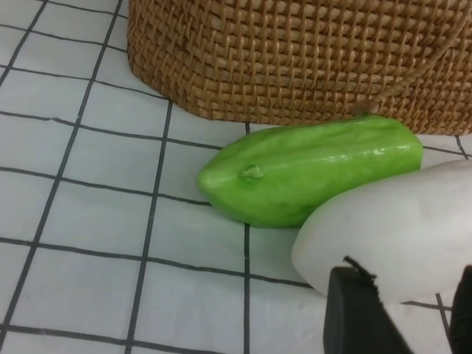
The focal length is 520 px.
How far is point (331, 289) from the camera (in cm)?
10.9
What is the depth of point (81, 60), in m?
0.316
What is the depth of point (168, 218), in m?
0.247
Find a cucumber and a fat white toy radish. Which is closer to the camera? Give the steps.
Cucumber: at (288, 166), depth ≈ 23.5 cm
Fat white toy radish: at (435, 220), depth ≈ 21.1 cm
Comparison: 21.1 < 23.5
Answer: fat white toy radish
